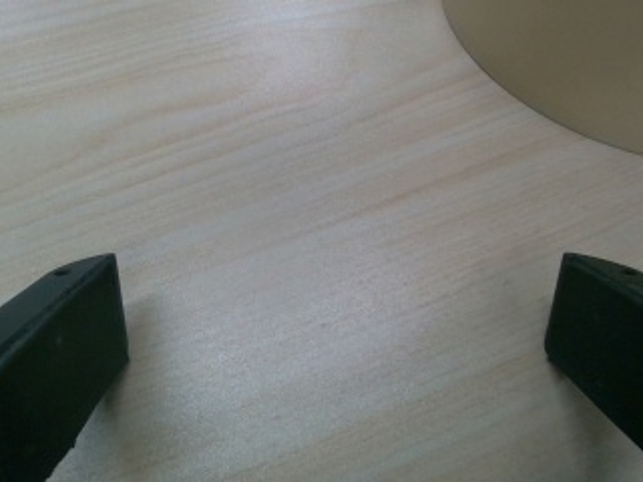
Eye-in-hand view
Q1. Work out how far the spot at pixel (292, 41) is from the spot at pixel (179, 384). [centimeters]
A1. They're about 11.4 cm apart.

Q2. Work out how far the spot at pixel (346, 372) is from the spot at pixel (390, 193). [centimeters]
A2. They're about 5.1 cm apart.

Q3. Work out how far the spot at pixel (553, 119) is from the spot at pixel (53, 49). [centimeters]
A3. They're about 16.3 cm apart.

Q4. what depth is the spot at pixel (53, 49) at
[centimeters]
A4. It's about 14.0 cm away.

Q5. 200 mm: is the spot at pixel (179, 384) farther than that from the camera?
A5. no

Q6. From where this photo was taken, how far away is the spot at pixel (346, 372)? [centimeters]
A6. 10.3 cm.

